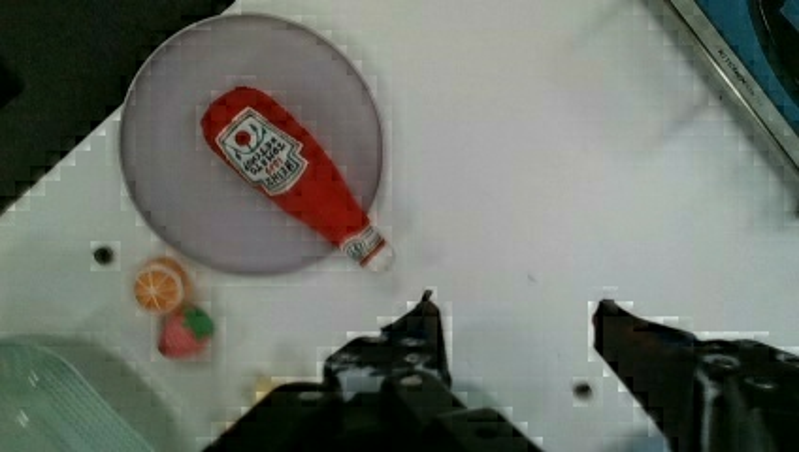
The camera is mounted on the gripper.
Physically, the ketchup located at (x=287, y=177) is about 8.2 inches in length.
Judging by eye, the plate located at (x=170, y=189) is 20.5 inches from the camera.
The real-world width of the orange slice located at (x=157, y=285) is close to 1.9 inches.
The real width of the ketchup located at (x=287, y=177) is roughly 2.4 inches.
In reality, the strawberry located at (x=183, y=332) is 1.7 inches wide.
Relative to the camera, the ketchup located at (x=287, y=177) sits at a depth of 19.7 inches.
The distance from the camera to the orange slice located at (x=157, y=285) is 20.9 inches.
